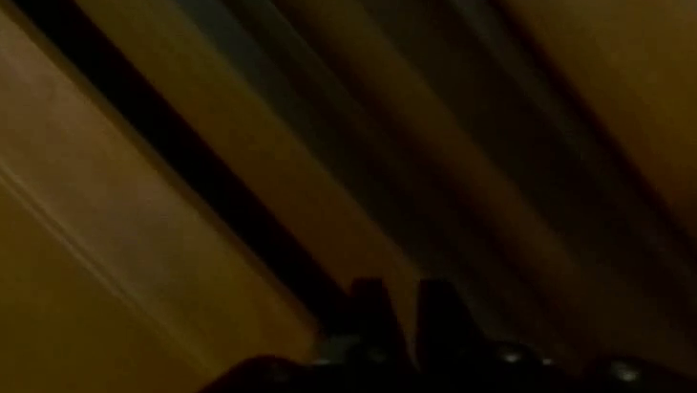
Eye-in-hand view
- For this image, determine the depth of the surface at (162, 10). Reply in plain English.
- The surface at (162, 10) is at a depth of 0.187 m.
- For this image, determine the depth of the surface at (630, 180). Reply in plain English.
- The surface at (630, 180) is at a depth of 0.159 m.
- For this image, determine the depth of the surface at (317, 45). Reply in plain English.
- The surface at (317, 45) is at a depth of 0.172 m.
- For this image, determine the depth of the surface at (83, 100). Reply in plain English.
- The surface at (83, 100) is at a depth of 0.151 m.
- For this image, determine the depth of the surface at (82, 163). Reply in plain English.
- The surface at (82, 163) is at a depth of 0.153 m.
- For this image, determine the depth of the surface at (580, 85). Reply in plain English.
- The surface at (580, 85) is at a depth of 0.147 m.
